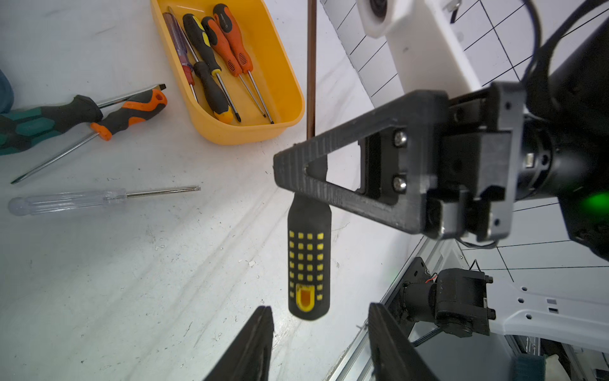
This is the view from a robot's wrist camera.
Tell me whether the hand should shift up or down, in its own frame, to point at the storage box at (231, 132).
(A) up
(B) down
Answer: (A)
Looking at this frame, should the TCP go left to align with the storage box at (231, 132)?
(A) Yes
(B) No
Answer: (A)
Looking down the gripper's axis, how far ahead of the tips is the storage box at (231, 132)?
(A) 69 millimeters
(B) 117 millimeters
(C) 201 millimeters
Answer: (C)
